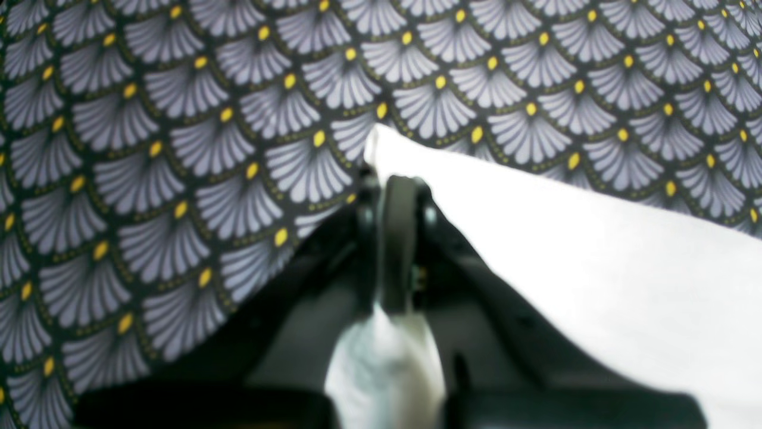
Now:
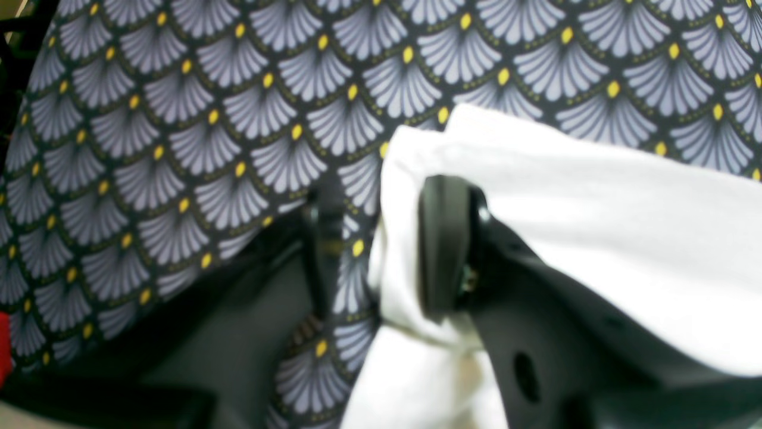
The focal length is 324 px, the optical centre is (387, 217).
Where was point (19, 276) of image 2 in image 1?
out of view
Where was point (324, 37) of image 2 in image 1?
out of view
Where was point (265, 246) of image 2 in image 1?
on the gripper
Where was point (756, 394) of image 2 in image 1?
on the gripper
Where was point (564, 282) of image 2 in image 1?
on the gripper
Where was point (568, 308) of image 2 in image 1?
on the gripper
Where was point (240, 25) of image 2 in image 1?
out of view
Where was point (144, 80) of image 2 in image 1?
out of view
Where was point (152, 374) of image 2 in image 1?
on the gripper
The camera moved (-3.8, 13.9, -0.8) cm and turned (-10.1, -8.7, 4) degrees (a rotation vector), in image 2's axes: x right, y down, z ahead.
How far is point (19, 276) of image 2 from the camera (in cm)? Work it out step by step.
Same point in image 1: out of view, so can't triangulate
Estimated depth ≈ 13.2 cm
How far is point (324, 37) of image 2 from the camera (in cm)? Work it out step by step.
Same point in image 1: out of view, so can't triangulate
Estimated depth ≈ 12.6 cm
